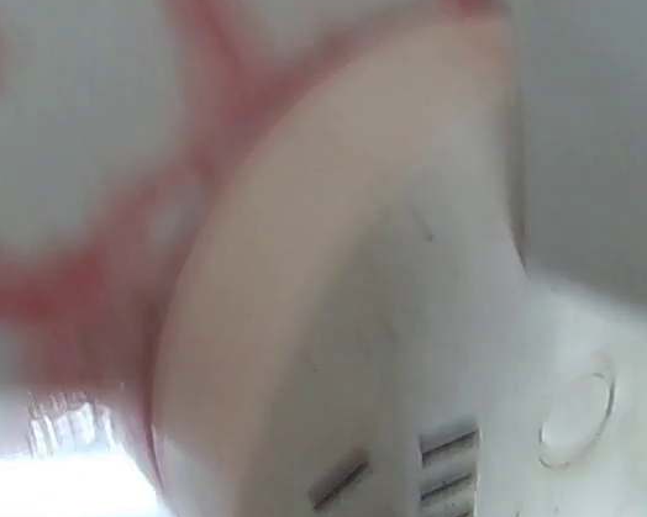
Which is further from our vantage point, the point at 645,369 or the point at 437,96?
the point at 645,369

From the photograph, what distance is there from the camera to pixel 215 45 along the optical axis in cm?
9.6

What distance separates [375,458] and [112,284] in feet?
0.123

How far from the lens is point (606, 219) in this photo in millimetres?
78

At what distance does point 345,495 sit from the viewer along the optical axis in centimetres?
9.1

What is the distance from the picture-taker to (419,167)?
0.083 m

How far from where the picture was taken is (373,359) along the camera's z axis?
8.7cm

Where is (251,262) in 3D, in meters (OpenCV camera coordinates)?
(-0.008, 0.000, 0.090)

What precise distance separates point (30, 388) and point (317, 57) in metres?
0.055

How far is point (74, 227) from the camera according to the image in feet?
0.306

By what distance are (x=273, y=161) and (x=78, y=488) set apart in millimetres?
50

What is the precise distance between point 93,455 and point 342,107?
0.179 ft

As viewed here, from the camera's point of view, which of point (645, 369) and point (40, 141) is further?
point (645, 369)

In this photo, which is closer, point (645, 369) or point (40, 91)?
point (40, 91)

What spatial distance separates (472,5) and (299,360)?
6.3cm

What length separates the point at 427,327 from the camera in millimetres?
89

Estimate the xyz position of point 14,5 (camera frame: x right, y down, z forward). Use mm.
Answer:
(-32, -27, 82)

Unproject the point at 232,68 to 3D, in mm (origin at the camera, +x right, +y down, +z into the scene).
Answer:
(-11, -23, 99)

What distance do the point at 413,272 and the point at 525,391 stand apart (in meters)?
0.026

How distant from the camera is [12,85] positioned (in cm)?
8.4

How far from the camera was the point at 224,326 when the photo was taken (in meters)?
0.090
